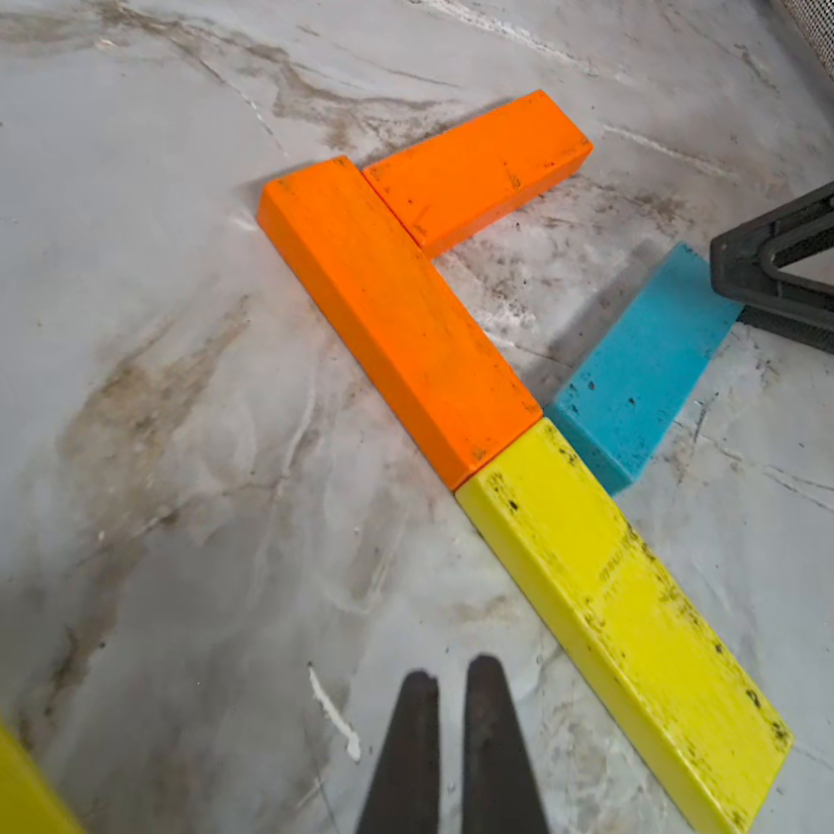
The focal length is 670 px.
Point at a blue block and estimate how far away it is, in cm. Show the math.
Location: (613, 411)
Edges: (605, 335), (687, 400)
Size in the image = sqrt((687 - 605)^2 + (400 - 335)^2) = 105 px
Actual size: about 2.9 cm
Depth = focal length * actual size / size in the image = 670 * 2.9 / 105 = 18.5 cm
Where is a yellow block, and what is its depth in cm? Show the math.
Location: (692, 712)
Edges: (581, 673), (685, 596)
Size in the image = sqrt((685 - 581)^2 + (673 - 596)^2) = 129 px
Actual size: about 3.1 cm
Depth = focal length * actual size / size in the image = 670 * 3.1 / 129 = 16.1 cm
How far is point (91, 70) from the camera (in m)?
0.191
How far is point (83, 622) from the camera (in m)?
0.128
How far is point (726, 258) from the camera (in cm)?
18.5
